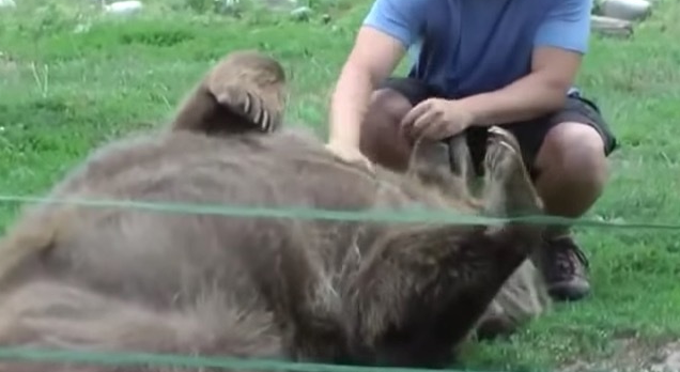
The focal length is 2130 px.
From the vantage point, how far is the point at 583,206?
6401mm

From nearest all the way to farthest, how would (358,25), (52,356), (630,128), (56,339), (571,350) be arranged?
(52,356) < (56,339) < (571,350) < (630,128) < (358,25)

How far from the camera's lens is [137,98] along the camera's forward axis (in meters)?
8.54

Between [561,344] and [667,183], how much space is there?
211 cm

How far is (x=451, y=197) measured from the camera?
18.4 ft

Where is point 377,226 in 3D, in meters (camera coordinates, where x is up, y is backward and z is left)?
(-0.10, -5.20, -0.09)

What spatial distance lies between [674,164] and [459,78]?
177 centimetres

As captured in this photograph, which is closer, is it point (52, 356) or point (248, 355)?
point (52, 356)

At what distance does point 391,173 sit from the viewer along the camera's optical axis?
5592 mm

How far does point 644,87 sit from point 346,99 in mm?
3618

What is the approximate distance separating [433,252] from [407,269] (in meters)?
0.08

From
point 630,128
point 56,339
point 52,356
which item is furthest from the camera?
point 630,128

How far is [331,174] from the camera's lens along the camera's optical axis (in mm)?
5290

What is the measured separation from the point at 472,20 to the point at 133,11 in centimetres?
496

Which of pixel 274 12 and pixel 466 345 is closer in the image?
pixel 466 345

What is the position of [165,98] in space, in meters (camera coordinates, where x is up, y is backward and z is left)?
(0.35, -8.56, 0.70)

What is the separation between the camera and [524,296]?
18.8 feet

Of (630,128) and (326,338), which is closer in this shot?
(326,338)

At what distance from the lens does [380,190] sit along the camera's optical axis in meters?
5.38

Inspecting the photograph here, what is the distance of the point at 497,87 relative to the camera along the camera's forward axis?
20.8ft

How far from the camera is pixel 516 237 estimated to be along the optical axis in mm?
5134

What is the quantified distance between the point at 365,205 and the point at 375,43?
105 cm

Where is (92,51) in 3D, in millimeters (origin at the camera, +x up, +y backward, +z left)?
(621, -9842, 1144)
